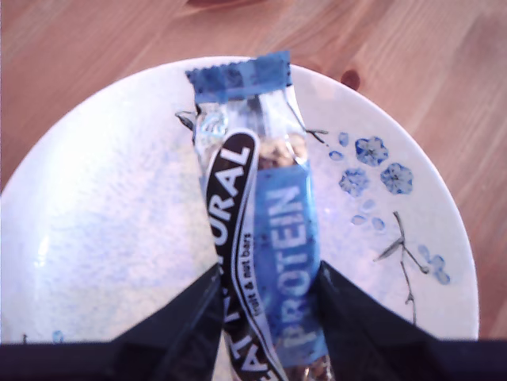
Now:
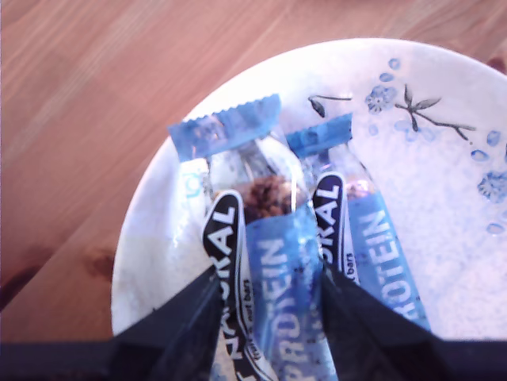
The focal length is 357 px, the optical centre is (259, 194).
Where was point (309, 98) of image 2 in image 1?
[176, 114]
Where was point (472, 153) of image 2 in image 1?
[330, 154]
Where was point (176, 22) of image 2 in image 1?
[47, 50]
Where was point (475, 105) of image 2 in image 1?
[323, 111]
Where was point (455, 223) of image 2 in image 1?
[324, 218]
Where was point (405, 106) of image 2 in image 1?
hidden
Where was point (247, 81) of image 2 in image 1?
[104, 100]
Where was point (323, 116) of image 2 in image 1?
[193, 130]
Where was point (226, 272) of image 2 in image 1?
moved
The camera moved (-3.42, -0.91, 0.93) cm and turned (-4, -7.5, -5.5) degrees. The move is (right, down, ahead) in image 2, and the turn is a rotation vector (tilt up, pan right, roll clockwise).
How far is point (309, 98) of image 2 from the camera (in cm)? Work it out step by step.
Same point in image 1: (176, 114)
Lens distortion: small
With the camera's turn undone = (176, 114) rotated by (4, 7.5, 5.5) degrees = (232, 84)
Disparity in x = 232 - 309 = -77 px
Pixels from centre = 232 - 259 = -27 px
Depth = (focal length * move right - pixels from centre * move ahead) / disparity = (357 * (-3.42) - (-27) * 0.93) / (-77) = (-1220.94 - (-25.11)) / (-77) = -1195.83 / (-77) = 15.5 cm
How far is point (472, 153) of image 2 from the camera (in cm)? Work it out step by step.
Same point in image 1: (330, 154)
Lens distortion: small
With the camera's turn undone = (330, 154) rotated by (4, 7.5, 5.5) degrees = (386, 136)
Disparity in x = 386 - 472 = -86 px
Pixels from centre = 386 - 259 = 127 px
Depth = (focal length * move right - pixels from centre * move ahead) / disparity = (357 * (-3.42) - 127 * 0.93) / (-86) = (-1220.94 - 118.11) / (-86) = -1339.05 / (-86) = 15.6 cm
